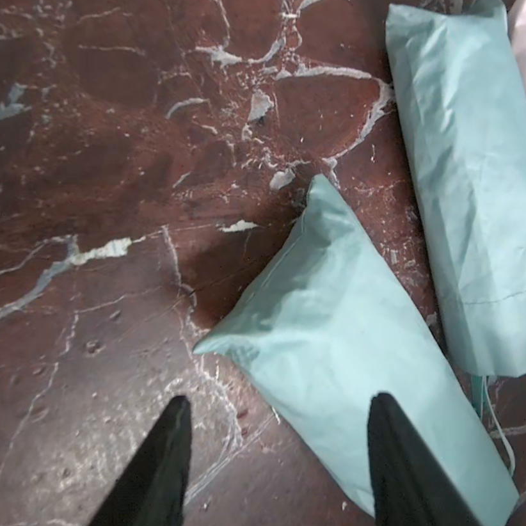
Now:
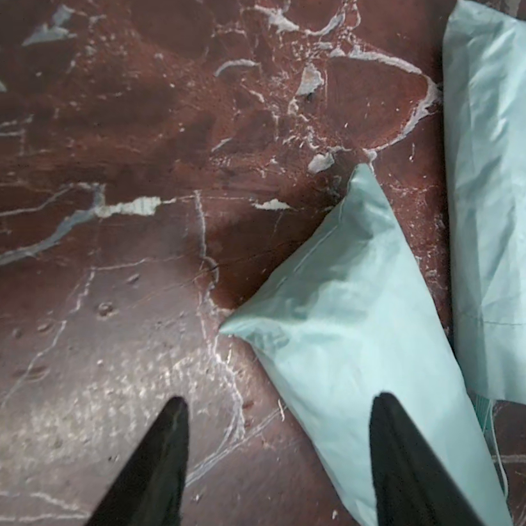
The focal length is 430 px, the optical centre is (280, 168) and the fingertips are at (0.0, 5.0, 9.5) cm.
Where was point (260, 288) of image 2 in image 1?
[235, 305]
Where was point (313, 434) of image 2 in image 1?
[302, 434]
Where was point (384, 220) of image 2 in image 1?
[342, 225]
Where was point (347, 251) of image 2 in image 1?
[307, 260]
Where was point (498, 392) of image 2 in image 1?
[487, 369]
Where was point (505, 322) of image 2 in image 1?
[483, 301]
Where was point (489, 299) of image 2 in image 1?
[464, 281]
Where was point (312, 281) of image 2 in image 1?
[276, 293]
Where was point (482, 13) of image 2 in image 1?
[413, 14]
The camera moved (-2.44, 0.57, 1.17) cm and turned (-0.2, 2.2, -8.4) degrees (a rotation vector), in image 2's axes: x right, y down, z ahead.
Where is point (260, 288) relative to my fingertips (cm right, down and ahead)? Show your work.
In image 1: (235, 305)
Lens distortion: small
Corrected for the turn = (235, 305) rotated by (0.2, -2.2, 8.4) degrees = (199, 295)
Disparity in x = 199 - 260 = -61 px
Pixels from centre = 199 - 280 = -81 px
Depth = (focal length × move right - pixels from centre × move ahead) / disparity = (430 × (-2.44) - (-81) × 1.17) / (-61) = (-1049.2 - (-94.77)) / (-61) = -954.43 / (-61) = 15.6 cm
Right of the camera ≈ -0.7 cm
Down from the camera ≈ 4.1 cm
From the fingertips = (right, down, depth) - fingertips = (-0.7, 4.1, 15.6) - (0.0, 5.0, 9.5) = (-0.7, -0.9, 6.1) cm
If I closed now, would that point be between the fingertips? no
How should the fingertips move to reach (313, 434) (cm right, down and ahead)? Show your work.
In image 1: (302, 434)
Lens distortion: small
Corrected for the turn = (302, 434) rotated by (0.2, -2.2, 8.4) degrees = (247, 431)
Disparity in x = 247 - 313 = -66 px
Pixels from centre = 247 - 280 = -33 px
Depth = (focal length × move right - pixels from centre × move ahead) / disparity = (430 × (-2.44) - (-33) × 1.17) / (-66) = (-1049.2 - (-38.61)) / (-66) = -1010.59 / (-66) = 15.3 cm
Right of the camera ≈ 1.2 cm
Down from the camera ≈ 8.9 cm
From the fingertips = (right, down, depth) - fingertips = (1.2, 8.9, 15.3) - (0.0, 5.0, 9.5) = (1.2, 3.9, 5.8) cm
If I closed now, would that point be between the fingertips? no
